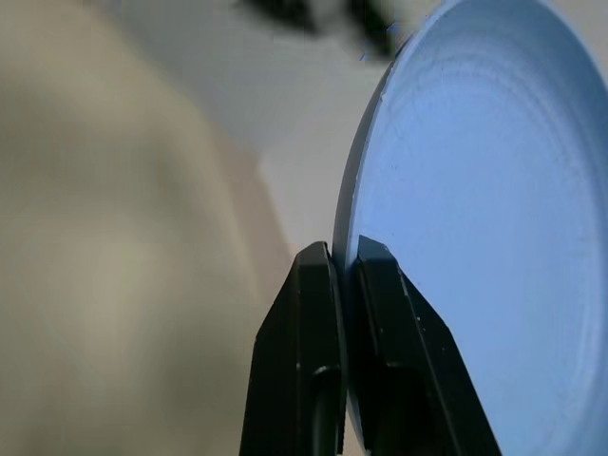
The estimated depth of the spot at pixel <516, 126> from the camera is 15.9 cm.
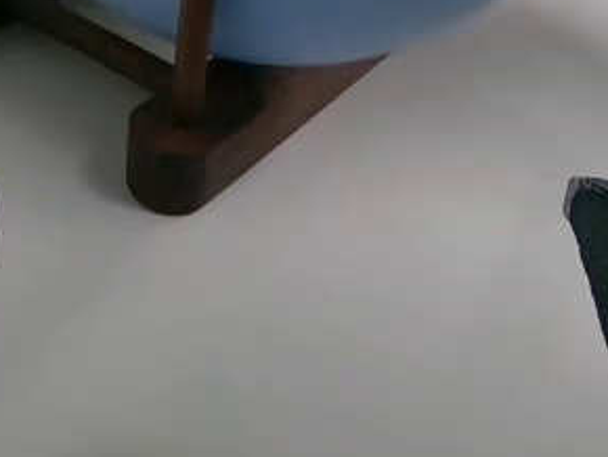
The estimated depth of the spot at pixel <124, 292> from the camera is 17.5 cm.
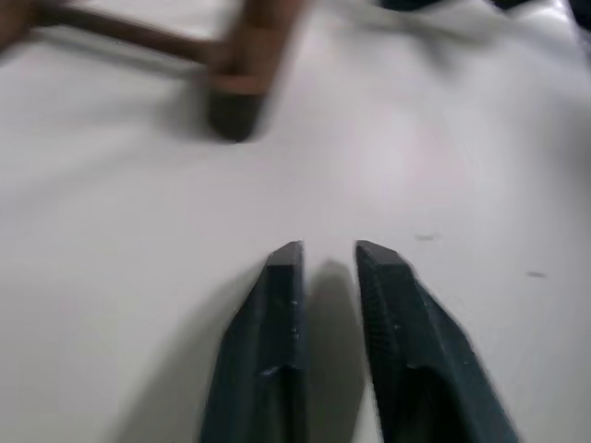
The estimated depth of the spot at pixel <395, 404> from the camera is 6.5 cm.
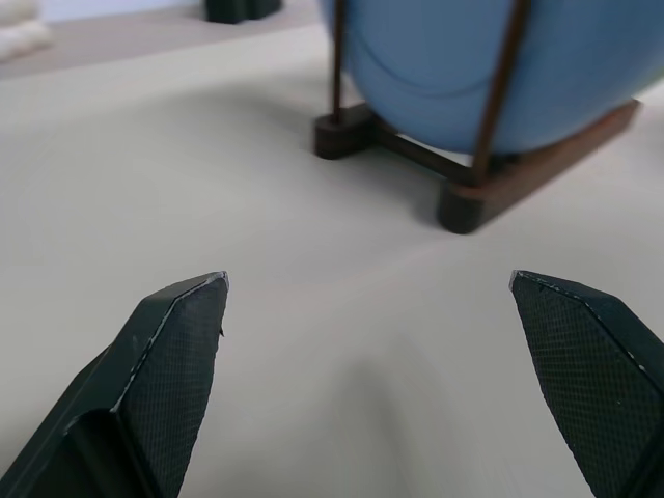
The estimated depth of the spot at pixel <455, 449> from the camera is 10.8 cm.
